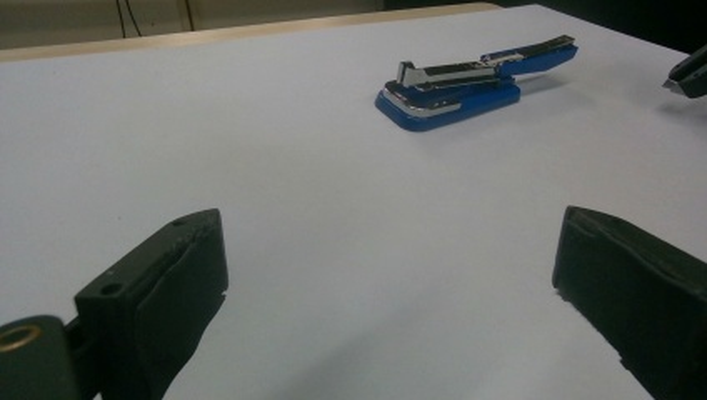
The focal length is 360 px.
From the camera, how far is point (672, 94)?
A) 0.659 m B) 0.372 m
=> B
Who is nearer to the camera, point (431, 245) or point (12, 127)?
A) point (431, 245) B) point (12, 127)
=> A
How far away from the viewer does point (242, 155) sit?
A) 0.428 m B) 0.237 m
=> B
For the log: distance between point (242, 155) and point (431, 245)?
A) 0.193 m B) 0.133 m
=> B
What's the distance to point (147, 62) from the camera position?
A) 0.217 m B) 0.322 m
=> B
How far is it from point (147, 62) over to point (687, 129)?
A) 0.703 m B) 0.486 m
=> B
